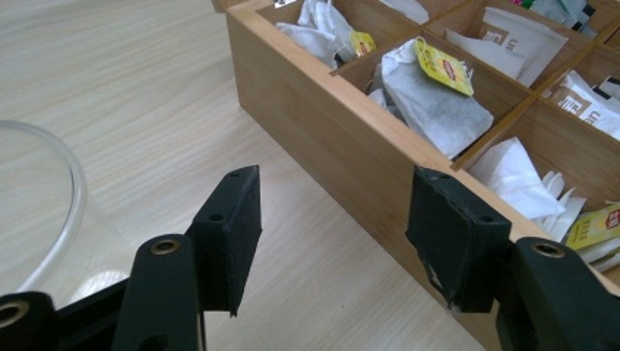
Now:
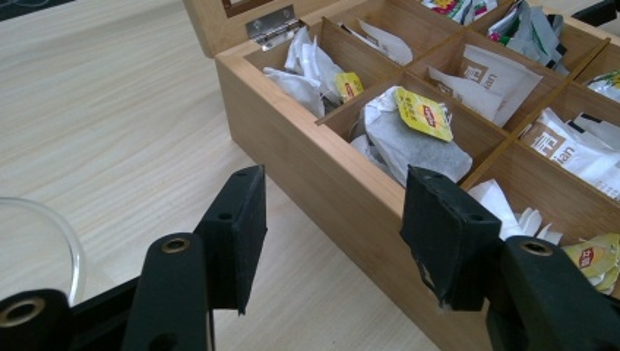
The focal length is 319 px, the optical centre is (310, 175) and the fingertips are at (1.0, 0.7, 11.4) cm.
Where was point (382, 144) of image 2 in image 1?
[400, 95]
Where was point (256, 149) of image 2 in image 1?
[265, 113]
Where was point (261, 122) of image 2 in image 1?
[271, 78]
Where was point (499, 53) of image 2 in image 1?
[522, 15]
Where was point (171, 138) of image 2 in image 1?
[179, 102]
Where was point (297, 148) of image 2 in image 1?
[309, 103]
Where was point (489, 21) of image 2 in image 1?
out of view
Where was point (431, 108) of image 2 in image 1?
[451, 63]
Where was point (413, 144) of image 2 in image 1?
[432, 96]
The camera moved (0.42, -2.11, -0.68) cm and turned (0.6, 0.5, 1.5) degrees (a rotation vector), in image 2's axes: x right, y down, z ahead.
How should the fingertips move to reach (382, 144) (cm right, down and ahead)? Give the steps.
Same point in image 1: (400, 95)
Lens distortion: small
With the camera's turn undone = (400, 95) rotated by (-0.6, -0.5, -1.5) degrees = (395, 96)
Parallax in y = 96 - 144 = -48 px
Pixels from centre = 96 - 175 = -79 px
Depth = (focal length * move down - pixels from centre * move ahead) / parallax = (319 * (-2.11) - (-79) * (-0.68)) / (-48) = (-673.09 - 53.72) / (-48) = -726.81 / (-48) = 15.1 cm
Right of the camera = (x - centre x) * depth / focal length = (382 - 310) * 15.1 / 319 = 3.4 cm
Down from the camera = (y - centre y) * depth / focal length = (144 - 175) * 15.1 / 319 = -1.5 cm
Offset = (right, down, depth) - fingertips = (3.4, -1.5, 15.1) - (1.0, 0.7, 11.4) = (2.4, -2.2, 3.7) cm
Between the fingers? no
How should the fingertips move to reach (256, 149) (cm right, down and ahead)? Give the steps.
Same point in image 1: (265, 113)
Lens distortion: small
With the camera's turn undone = (265, 113) rotated by (-0.6, -0.5, -1.5) degrees = (261, 118)
Parallax in y = 118 - 149 = -31 px
Pixels from centre = 118 - 175 = -57 px
Depth = (focal length * move down - pixels from centre * move ahead) / parallax = (319 * (-2.11) - (-57) * (-0.68)) / (-31) = (-673.09 - 38.76) / (-31) = -711.85 / (-31) = 23.0 cm
Right of the camera = (x - centre x) * depth / focal length = (256 - 310) * 23.0 / 319 = -3.9 cm
Down from the camera = (y - centre y) * depth / focal length = (149 - 175) * 23.0 / 319 = -1.9 cm
Offset = (right, down, depth) - fingertips = (-3.9, -1.9, 23.0) - (1.0, 0.7, 11.4) = (-4.9, -2.6, 11.6) cm
Between the fingers? no
